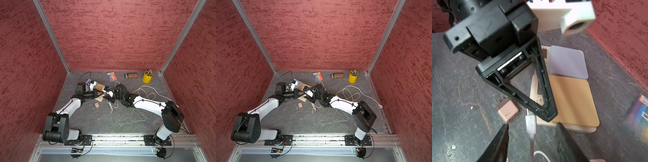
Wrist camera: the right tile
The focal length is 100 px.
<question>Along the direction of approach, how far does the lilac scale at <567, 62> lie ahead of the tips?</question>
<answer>10.7in</answer>
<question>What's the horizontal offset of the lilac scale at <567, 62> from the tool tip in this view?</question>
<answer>4.8in to the right</answer>
